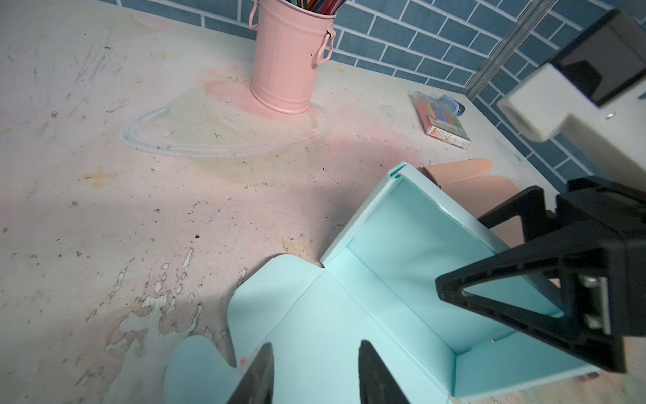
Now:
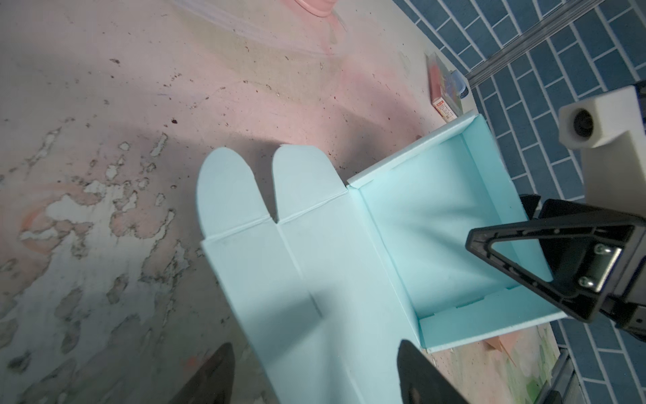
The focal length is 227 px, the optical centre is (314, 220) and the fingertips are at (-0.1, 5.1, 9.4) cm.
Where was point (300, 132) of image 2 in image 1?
[296, 208]
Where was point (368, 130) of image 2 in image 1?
[361, 183]
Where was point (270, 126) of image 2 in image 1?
[269, 213]
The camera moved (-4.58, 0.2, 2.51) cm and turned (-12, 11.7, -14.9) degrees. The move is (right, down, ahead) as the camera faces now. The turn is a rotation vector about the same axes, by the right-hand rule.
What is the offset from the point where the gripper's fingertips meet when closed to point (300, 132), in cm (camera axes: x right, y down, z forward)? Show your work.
In image 1: (296, 208)
Lens distortion: small
Without the rotation = (296, 208) rotated by (12, -11.7, 14.9) degrees = (257, 147)
Disparity in x = 257 − 300 = -43 px
Pixels from centre = 257 − 314 = -57 px
Depth = (focal length × move right − pixels from centre × move ahead) ÷ disparity = (227 × (-4.58) − (-57) × 2.51) ÷ (-43) = (-1039.66 − (-143.07)) ÷ (-43) = -896.59 ÷ (-43) = 20.9 cm
Right of the camera ≈ -1.3 cm
Down from the camera ≈ -7.6 cm
From the fingertips = (right, down, depth) − fingertips = (-1.3, -7.6, 20.9) − (-0.1, 5.1, 9.4) = (-1.2, -12.7, 11.5) cm
Between the fingers? no
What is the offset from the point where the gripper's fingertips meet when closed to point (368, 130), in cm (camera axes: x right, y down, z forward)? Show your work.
In image 1: (361, 183)
Lens distortion: small
Without the rotation = (361, 183) rotated by (12, -11.7, 14.9) degrees = (330, 142)
Disparity in x = 330 − 368 = -38 px
Pixels from centre = 330 − 314 = 16 px
Depth = (focal length × move right − pixels from centre × move ahead) ÷ disparity = (227 × (-4.58) − 16 × 2.51) ÷ (-38) = (-1039.66 − 40.16) ÷ (-38) = -1079.82 ÷ (-38) = 28.4 cm
Right of the camera ≈ 6.7 cm
Down from the camera ≈ -10.5 cm
From the fingertips = (right, down, depth) − fingertips = (6.7, -10.5, 28.4) − (-0.1, 5.1, 9.4) = (6.8, -15.6, 19.0) cm
Between the fingers? no
